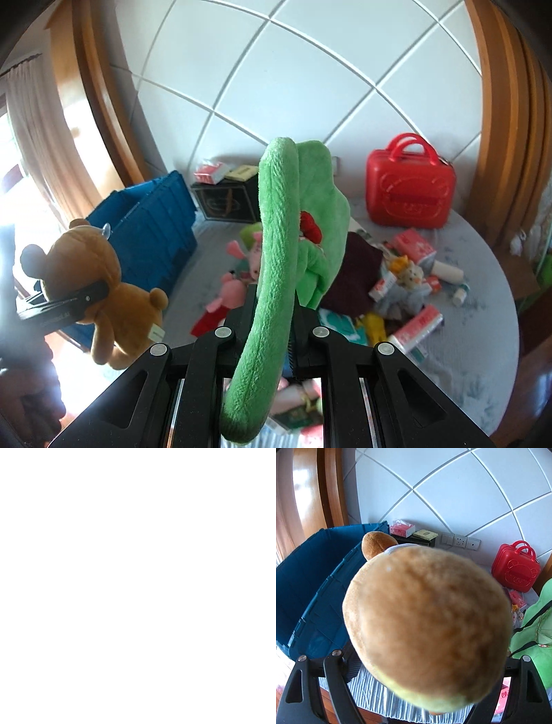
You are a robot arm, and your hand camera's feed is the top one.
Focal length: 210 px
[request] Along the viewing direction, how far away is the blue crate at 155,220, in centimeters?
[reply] approximately 47.5 cm
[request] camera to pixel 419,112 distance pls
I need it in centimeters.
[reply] approximately 46.5 cm
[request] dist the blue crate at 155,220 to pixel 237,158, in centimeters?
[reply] approximately 38.6 cm
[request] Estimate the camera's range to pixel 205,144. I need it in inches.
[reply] approximately 28.1 in
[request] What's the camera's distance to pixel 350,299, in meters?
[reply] approximately 0.310 m
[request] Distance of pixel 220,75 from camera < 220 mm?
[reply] no
